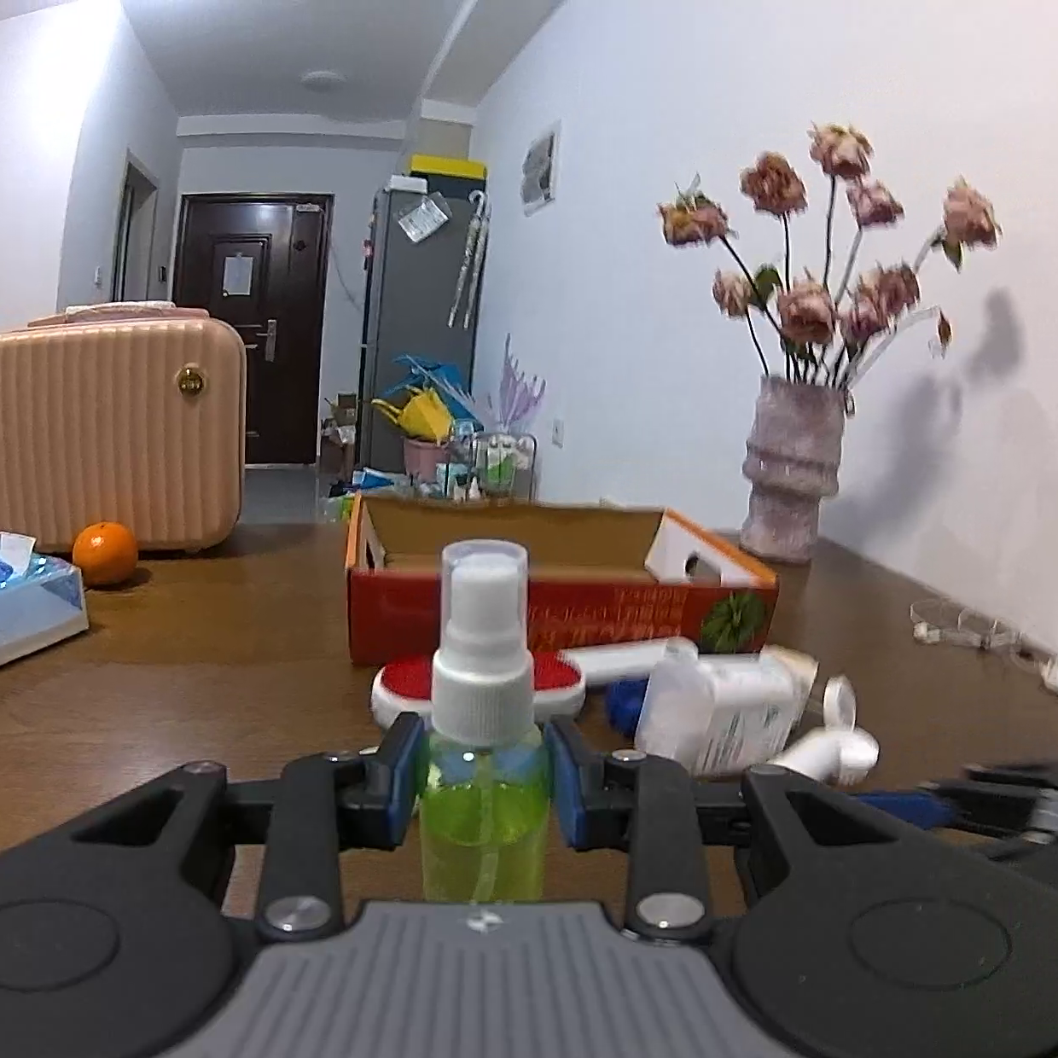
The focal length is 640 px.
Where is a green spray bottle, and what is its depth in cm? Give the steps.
Position in the image: (487, 795)
Edge pixels: (430, 719), (534, 723)
Apparent size = √((534 − 430)² + (723 − 719)²) = 104 px
Actual size ≈ 2.1 cm
Depth = focal length × actual size / apparent size = 640 × 2.1 / 104 = 12.9 cm
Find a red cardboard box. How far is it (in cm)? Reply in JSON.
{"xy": [610, 549], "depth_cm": 68.1}
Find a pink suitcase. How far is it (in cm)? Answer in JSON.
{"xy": [103, 409], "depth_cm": 51.8}
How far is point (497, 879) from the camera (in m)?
0.13
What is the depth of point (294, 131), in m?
3.68
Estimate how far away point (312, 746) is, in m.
0.34
